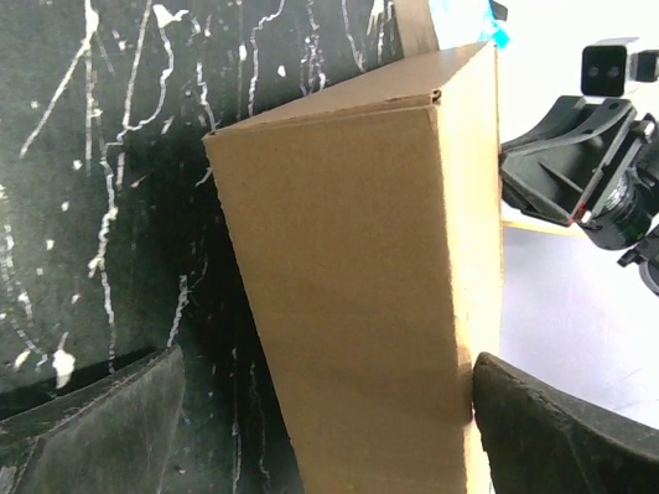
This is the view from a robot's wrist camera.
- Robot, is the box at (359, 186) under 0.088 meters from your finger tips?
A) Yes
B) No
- A)
